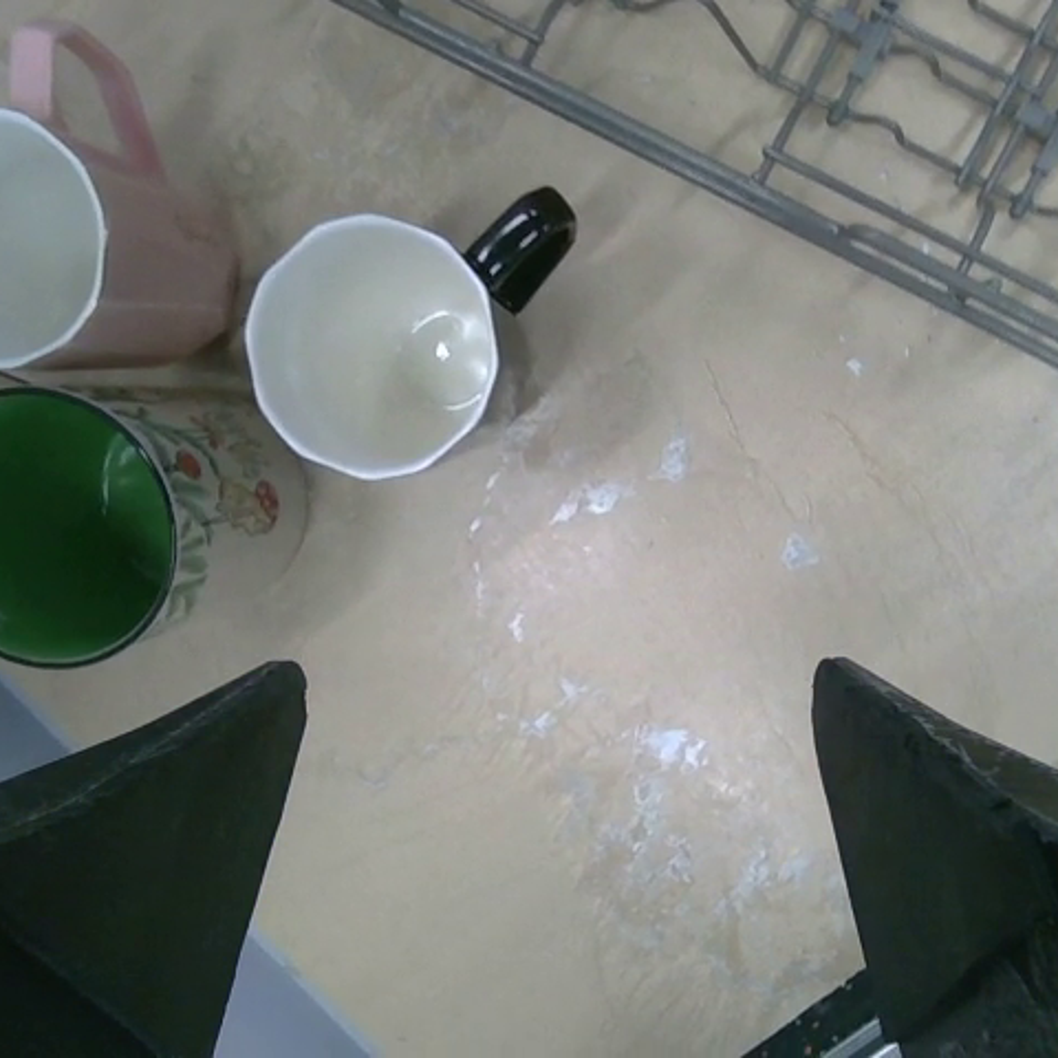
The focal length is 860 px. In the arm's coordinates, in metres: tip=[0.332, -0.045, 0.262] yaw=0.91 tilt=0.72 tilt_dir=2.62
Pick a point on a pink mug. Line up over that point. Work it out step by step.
Pink mug: pixel (42, 247)
Going straight down, the gripper lands at: (645, 525)
Error right in the image ~ -0.221 m
Error up in the image ~ 0.111 m
Image right, in the arm's axes = (cos(yaw), sin(yaw)) = (cos(0.91), sin(0.91)) = (0.614, 0.790)
Image up, in the arm's axes = (-sin(yaw), cos(yaw)) = (-0.790, 0.614)
Move = error right * image right + error up * image up = -0.221 * (0.614, 0.790) + 0.111 * (-0.790, 0.614) = (-0.223, -0.106) m
Goal = tip + move = (0.332, -0.045) + (-0.223, -0.106) = (0.109, -0.151) m
Distance to move = sqrt((-0.223)**2 + (-0.106)**2) = 0.247 m
Lined up already (within 0.02 m)? 0.247 >= 0.02, so no
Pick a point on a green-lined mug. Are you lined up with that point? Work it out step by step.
Green-lined mug: pixel (80, 516)
Going straight down, the gripper lands at: (645, 525)
Error right in the image ~ -0.253 m
Error up in the image ~ 0.005 m
Image right, in the arm's axes = (cos(yaw), sin(yaw)) = (cos(0.91), sin(0.91)) = (0.614, 0.790)
Image up, in the arm's axes = (-sin(yaw), cos(yaw)) = (-0.790, 0.614)
Move = error right * image right + error up * image up = -0.253 * (0.614, 0.790) + 0.005 * (-0.790, 0.614) = (-0.159, -0.197) m
Goal = tip + move = (0.332, -0.045) + (-0.159, -0.197) = (0.173, -0.242) m
Distance to move = sqrt((-0.159)**2 + (-0.197)**2) = 0.253 m
Lined up (within 0.02 m)? 0.253 >= 0.02, so no
